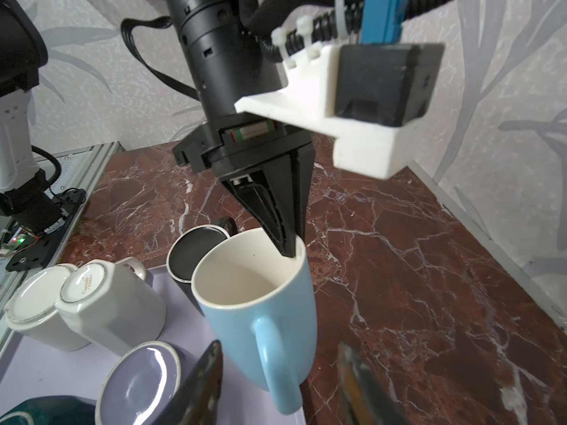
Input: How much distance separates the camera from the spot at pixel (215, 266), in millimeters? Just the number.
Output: 189
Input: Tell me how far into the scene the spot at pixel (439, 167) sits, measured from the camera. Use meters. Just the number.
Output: 0.482
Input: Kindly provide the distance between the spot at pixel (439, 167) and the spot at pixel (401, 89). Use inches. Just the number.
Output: 19.0
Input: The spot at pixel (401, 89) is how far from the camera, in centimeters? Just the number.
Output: 8.4
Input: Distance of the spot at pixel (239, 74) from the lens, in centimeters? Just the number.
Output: 14.1
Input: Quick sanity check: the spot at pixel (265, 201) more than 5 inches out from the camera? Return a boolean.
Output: true
